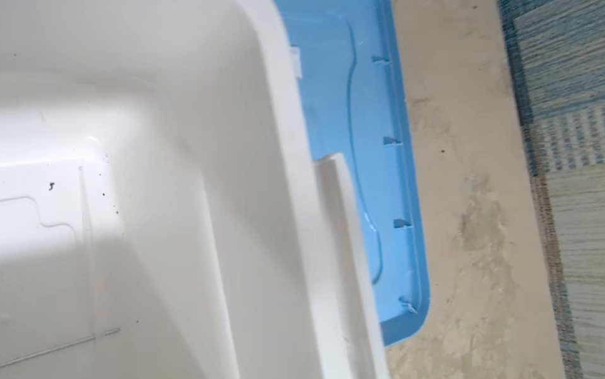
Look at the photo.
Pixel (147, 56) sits 0.167 m from the camera.
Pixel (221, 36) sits 0.154 m from the camera.
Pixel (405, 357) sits 0.433 m from the camera.
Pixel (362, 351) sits 0.168 m from the camera.
